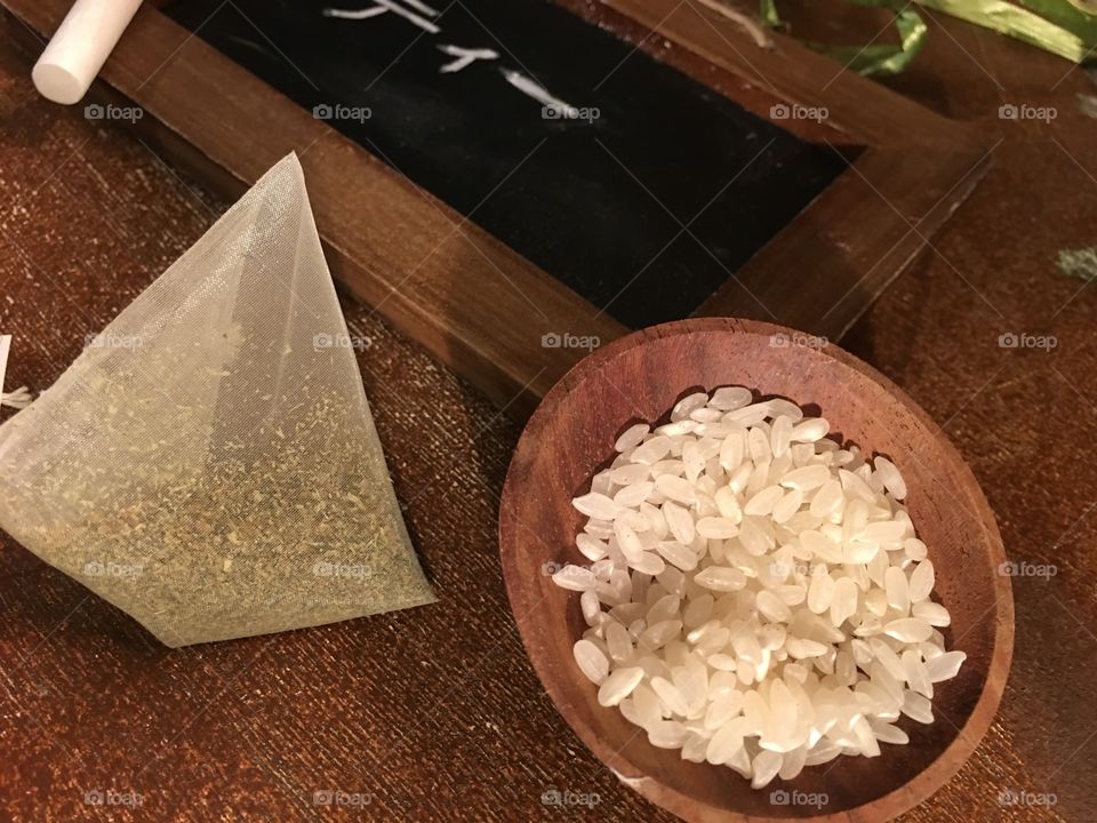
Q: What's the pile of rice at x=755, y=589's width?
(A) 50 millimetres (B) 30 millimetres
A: (A) 50 millimetres
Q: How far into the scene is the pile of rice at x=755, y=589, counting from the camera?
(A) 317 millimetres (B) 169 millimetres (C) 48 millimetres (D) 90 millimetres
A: (B) 169 millimetres
